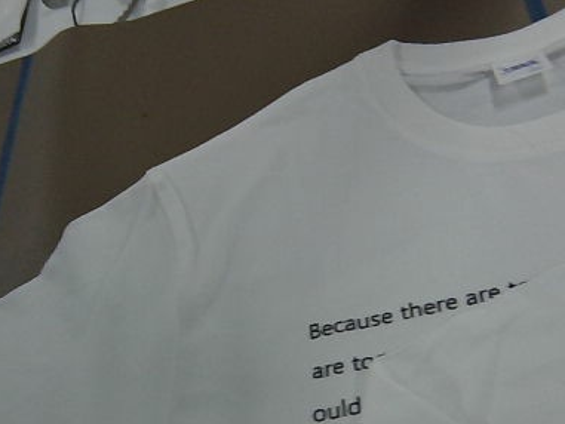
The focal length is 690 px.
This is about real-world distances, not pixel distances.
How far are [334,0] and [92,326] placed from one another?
290 mm

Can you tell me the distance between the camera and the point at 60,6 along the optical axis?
832 millimetres

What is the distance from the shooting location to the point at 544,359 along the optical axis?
1.047ft

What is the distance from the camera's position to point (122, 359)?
39.5 centimetres

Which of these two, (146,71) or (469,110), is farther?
(146,71)

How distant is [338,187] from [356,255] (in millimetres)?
51

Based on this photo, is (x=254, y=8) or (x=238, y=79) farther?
(x=254, y=8)

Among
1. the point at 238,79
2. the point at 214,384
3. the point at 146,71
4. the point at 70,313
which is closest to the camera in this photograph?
the point at 214,384

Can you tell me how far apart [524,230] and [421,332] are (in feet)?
0.255

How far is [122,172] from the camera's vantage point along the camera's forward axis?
0.485 metres

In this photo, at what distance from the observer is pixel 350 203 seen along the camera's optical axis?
1.334 feet

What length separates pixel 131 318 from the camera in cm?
41.0

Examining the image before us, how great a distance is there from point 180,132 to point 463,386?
268 mm

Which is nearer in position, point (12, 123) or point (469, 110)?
point (469, 110)

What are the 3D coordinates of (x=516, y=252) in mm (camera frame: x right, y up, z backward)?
(122, -21, -356)

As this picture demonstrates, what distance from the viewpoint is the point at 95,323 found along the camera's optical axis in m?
0.416

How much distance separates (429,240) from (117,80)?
0.294 meters

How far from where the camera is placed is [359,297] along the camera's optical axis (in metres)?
0.370

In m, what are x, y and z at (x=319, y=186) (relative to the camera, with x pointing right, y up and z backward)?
(0.023, 0.016, -0.422)

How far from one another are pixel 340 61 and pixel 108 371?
254mm

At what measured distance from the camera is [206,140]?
0.476 meters

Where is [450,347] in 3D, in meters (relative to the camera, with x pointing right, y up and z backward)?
(0.083, -0.068, -0.337)

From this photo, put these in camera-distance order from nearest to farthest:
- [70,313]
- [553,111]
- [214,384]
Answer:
1. [214,384]
2. [553,111]
3. [70,313]
